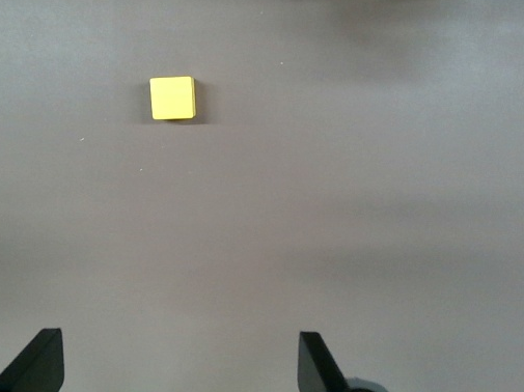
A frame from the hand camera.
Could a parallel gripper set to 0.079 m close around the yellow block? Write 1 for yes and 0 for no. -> 1
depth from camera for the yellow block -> 0.479 m
